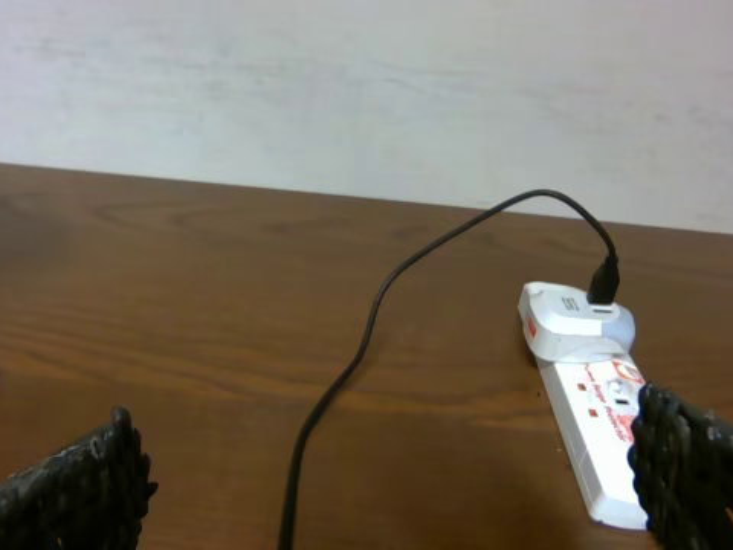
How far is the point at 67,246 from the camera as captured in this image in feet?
1.550

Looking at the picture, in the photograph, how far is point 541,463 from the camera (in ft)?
0.959

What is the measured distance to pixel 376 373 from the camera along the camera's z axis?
35.2 centimetres

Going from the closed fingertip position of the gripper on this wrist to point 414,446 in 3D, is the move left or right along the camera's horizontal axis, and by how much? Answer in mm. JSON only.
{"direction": "right", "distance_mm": 28}

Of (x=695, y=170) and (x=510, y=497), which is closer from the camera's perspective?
(x=510, y=497)

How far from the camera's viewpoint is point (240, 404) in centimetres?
31.8

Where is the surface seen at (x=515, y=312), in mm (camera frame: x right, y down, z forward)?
(129, 32, 428)

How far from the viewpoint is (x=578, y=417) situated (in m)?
0.291

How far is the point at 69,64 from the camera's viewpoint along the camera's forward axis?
0.568 m

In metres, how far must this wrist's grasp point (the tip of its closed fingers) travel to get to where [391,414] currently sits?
0.231

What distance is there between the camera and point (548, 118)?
0.557 m

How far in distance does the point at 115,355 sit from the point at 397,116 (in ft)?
1.271

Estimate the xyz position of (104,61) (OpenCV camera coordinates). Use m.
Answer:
(-0.298, -0.243, 0.564)

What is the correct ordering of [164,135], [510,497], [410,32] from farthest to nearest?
[164,135] > [410,32] > [510,497]

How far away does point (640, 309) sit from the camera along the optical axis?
0.447m

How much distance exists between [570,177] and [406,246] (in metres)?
0.231

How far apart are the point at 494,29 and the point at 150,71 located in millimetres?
385

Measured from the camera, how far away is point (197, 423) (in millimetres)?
303

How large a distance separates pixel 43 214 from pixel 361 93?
365 mm

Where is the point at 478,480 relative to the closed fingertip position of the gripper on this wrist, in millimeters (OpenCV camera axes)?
(63, 82, 185)

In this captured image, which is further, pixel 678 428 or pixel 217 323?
pixel 217 323

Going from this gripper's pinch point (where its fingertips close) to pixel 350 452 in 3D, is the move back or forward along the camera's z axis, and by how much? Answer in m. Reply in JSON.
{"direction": "forward", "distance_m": 0.197}

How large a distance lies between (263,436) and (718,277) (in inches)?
19.26

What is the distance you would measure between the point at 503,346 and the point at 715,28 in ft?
1.365

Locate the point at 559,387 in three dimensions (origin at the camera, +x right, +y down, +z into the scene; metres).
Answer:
(0.126, 0.073, 0.321)

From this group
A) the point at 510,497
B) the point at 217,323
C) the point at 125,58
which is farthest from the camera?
the point at 125,58
